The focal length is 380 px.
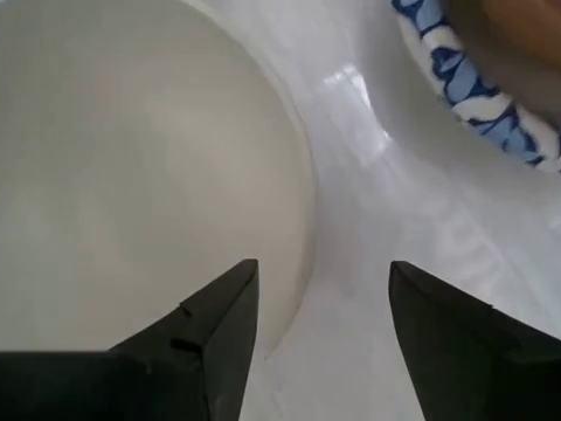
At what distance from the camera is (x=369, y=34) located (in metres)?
0.184

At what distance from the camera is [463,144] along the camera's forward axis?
0.181 meters

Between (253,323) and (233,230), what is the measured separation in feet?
0.301

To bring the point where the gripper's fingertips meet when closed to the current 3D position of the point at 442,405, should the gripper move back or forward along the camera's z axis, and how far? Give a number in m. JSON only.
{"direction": "back", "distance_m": 0.035}

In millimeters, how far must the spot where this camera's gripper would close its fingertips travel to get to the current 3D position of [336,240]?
82

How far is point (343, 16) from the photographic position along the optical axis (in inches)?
7.27

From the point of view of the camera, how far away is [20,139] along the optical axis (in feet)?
0.576

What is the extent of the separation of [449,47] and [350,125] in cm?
6.4

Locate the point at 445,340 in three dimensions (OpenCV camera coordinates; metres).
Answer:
(0.032, 0.025, 0.071)

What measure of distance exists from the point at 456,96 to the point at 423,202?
6.2 cm

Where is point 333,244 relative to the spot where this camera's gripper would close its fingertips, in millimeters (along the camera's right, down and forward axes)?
(15, -1, 81)

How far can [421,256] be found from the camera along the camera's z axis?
7.29 inches

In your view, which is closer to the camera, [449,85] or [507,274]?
[449,85]

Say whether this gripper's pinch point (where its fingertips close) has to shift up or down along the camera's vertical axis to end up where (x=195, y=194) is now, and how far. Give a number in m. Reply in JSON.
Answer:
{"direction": "up", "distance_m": 0.027}

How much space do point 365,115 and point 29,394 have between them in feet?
0.579

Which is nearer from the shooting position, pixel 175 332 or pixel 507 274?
pixel 175 332

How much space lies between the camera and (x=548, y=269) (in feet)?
0.586

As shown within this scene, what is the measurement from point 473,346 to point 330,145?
0.138 m

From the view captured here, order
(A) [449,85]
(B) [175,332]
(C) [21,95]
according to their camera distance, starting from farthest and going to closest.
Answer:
(C) [21,95] > (A) [449,85] > (B) [175,332]

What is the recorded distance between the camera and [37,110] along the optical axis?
6.85 inches

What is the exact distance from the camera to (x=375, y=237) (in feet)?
0.615

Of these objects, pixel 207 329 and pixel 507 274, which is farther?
pixel 507 274

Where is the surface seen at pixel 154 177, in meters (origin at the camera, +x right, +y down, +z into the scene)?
(-0.062, -0.017, 0.187)

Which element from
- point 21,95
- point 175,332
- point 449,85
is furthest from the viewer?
point 21,95

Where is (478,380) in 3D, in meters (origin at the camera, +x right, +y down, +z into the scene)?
(0.033, 0.028, 0.061)

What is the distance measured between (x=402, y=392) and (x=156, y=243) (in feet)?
0.479

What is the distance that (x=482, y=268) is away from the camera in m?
0.182
